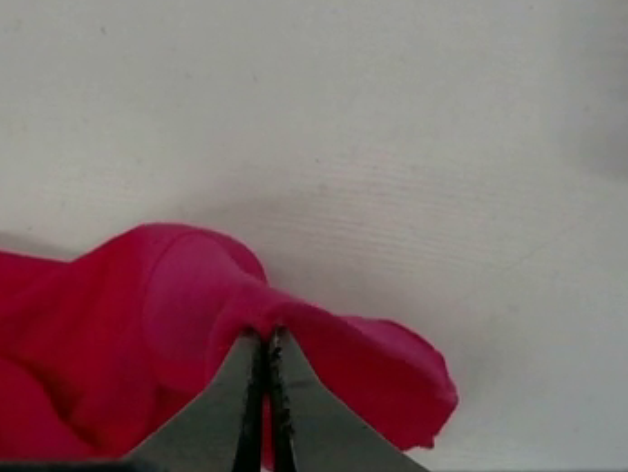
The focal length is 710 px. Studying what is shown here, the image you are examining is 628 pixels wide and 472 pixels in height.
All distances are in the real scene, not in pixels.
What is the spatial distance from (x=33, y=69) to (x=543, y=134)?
0.324 m

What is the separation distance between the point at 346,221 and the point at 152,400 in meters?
0.158

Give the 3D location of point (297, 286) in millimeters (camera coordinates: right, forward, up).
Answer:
(-10, 433, -31)

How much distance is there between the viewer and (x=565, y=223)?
0.422m

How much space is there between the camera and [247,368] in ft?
0.389

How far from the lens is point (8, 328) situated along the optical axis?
1.412 feet

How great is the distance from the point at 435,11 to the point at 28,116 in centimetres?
26.7

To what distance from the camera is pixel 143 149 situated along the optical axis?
446mm

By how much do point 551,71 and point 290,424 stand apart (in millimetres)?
383

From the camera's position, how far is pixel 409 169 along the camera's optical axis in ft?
1.416

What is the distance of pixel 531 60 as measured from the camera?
1.408 ft

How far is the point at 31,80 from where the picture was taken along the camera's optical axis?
45.6cm

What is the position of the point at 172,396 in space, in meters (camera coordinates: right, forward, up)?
(-0.085, 0.425, -0.097)

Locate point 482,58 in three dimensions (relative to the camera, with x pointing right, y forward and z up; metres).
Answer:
(0.100, 0.432, 0.106)

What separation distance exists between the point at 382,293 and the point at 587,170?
0.455ft

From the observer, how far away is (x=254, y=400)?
0.105m

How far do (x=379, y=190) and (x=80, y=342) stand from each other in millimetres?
204

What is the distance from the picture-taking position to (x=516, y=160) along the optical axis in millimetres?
426
